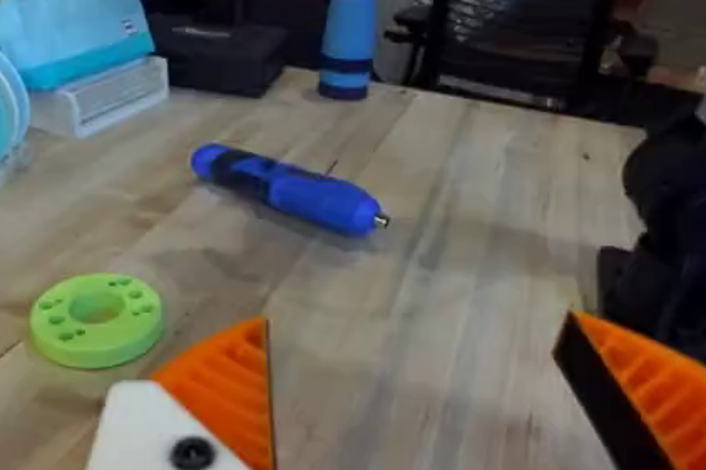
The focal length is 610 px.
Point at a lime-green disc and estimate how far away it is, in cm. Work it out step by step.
Pixel: (99, 311)
Edge pixels: (30, 320), (161, 320)
Apparent size = 161 − 30 = 131 px
True size ≈ 8.7 cm
Depth = focal length × true size ÷ apparent size = 610 × 8.7 ÷ 131 = 40.5 cm
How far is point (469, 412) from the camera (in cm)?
39.6
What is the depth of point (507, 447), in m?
0.37
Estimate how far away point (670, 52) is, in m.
1.75
